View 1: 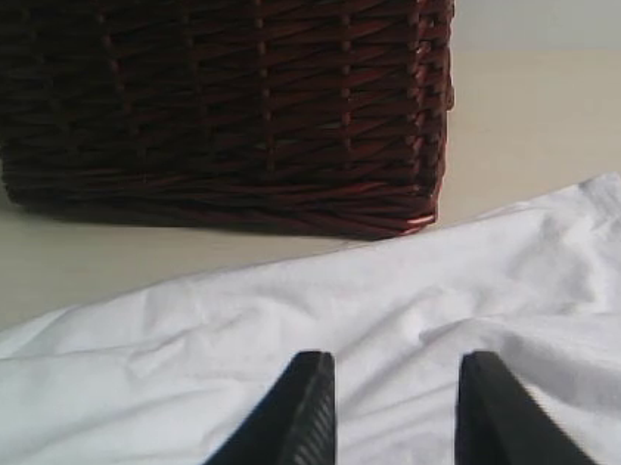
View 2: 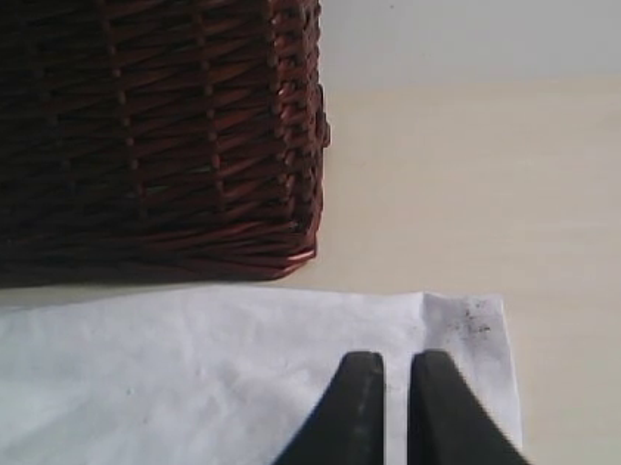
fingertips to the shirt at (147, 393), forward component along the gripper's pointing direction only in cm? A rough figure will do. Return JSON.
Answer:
{"value_cm": 21}
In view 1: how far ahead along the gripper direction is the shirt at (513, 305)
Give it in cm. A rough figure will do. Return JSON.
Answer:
{"value_cm": 24}
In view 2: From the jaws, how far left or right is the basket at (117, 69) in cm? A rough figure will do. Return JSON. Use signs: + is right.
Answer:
{"right_cm": -14}
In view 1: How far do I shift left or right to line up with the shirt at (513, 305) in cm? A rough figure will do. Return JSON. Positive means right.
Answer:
{"right_cm": 7}
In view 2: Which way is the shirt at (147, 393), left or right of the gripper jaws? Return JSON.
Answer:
{"value": "left"}
